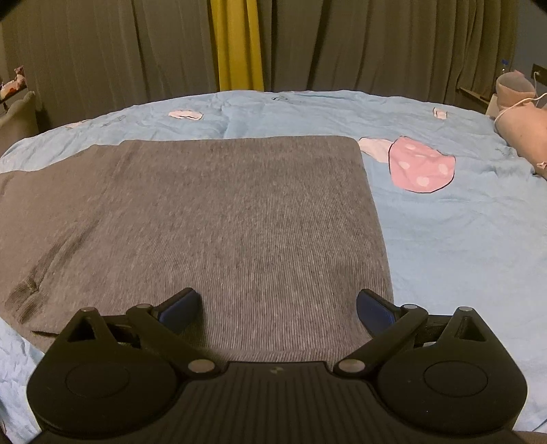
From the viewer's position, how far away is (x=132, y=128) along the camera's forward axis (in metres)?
0.389

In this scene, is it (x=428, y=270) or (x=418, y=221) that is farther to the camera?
(x=418, y=221)

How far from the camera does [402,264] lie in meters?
0.190

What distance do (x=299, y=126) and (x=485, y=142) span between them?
0.369 metres

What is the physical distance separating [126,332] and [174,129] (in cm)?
37.1

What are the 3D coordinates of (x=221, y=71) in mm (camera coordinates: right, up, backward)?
(-266, 757, -999)

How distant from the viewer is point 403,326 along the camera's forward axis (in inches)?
2.97

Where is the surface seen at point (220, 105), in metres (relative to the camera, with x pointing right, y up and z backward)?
(-0.111, 0.248, -0.438)

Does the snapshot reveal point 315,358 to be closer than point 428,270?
Yes

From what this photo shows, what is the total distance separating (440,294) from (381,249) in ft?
0.217

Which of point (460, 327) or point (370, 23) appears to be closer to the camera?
point (460, 327)

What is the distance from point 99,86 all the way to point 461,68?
1965 mm

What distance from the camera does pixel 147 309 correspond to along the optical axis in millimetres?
89

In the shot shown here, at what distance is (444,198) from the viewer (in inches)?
9.54

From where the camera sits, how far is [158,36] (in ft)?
2.825

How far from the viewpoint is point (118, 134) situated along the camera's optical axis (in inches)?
14.83

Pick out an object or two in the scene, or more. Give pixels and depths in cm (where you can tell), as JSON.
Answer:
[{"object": "curtains", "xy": [376, 44], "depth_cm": 89.9}, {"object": "yellow curtain strip", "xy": [236, 44], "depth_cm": 89.7}, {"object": "flat pants", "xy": [219, 219]}]

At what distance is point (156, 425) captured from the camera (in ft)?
0.115
